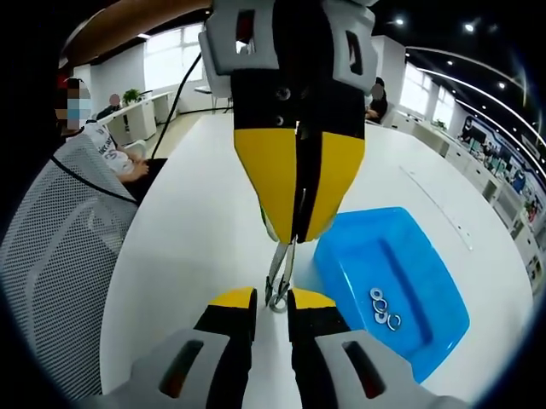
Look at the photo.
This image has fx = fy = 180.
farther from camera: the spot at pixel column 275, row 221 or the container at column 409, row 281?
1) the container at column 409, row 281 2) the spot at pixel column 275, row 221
1
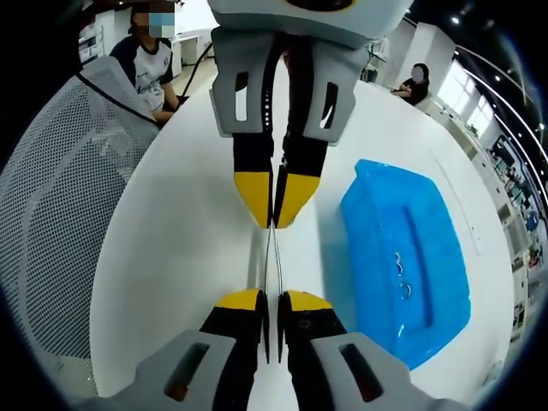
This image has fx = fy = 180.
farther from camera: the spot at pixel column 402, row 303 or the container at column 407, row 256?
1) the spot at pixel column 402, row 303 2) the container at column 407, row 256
2
